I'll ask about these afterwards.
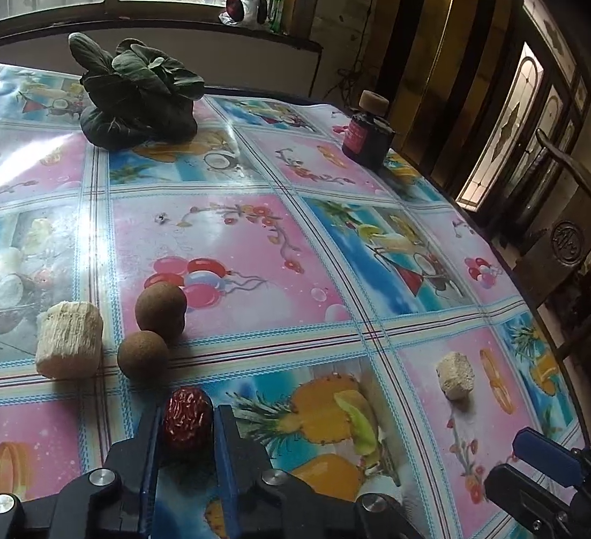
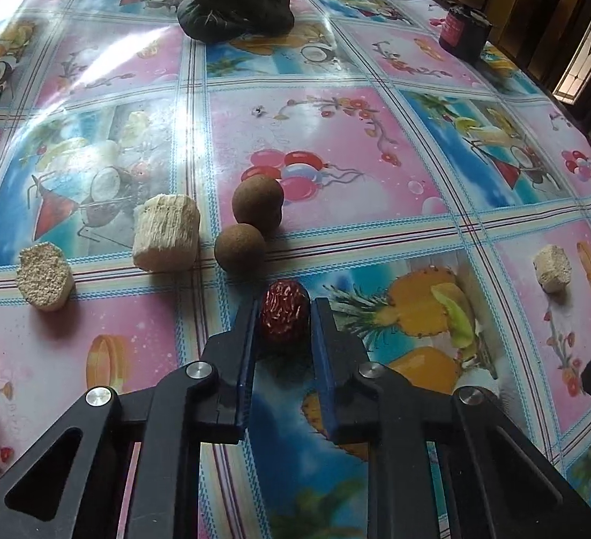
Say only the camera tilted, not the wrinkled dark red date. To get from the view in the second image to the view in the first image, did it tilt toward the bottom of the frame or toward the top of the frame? toward the top of the frame
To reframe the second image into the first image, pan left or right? right
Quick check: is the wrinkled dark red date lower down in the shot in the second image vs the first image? no
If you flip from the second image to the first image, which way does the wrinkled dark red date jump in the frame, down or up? down
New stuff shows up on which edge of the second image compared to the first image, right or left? left
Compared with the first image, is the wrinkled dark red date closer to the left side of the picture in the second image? no
